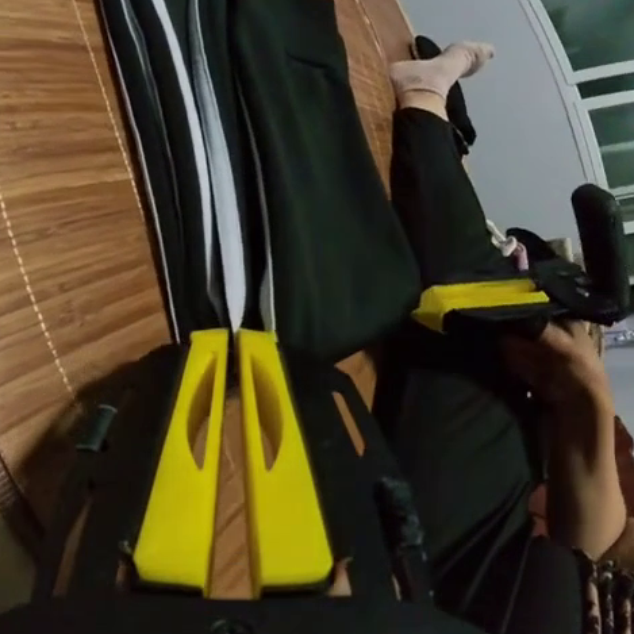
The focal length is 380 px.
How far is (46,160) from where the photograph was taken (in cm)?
15.0

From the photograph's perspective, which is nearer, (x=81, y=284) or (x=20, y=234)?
(x=20, y=234)

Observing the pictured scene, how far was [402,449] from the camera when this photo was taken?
428mm

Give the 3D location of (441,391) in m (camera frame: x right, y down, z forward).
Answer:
(0.155, 0.088, 0.460)

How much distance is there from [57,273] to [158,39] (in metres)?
0.159

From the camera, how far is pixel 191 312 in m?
0.216

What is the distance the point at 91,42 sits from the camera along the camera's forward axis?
0.177 meters

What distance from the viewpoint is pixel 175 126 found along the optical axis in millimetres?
196

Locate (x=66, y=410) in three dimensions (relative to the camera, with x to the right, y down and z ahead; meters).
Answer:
(-0.115, 0.043, 0.147)

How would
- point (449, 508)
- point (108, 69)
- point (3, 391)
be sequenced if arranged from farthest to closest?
point (449, 508) → point (108, 69) → point (3, 391)

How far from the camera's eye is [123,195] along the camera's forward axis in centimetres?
19.2

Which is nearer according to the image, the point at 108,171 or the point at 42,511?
the point at 42,511

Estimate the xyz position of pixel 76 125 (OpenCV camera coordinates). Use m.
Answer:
(-0.126, -0.110, 0.167)

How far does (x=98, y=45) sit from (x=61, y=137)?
8.3 cm

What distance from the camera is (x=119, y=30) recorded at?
183 mm

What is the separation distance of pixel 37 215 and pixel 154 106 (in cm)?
10.0

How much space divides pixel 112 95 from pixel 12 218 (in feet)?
0.358

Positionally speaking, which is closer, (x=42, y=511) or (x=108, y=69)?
(x=42, y=511)

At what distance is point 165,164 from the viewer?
0.661 feet

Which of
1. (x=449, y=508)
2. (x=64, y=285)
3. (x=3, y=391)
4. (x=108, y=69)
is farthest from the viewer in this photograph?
(x=449, y=508)

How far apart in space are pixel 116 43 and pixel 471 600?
0.527 meters

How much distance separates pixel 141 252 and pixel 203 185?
5.2 cm

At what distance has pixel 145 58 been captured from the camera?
18.9cm
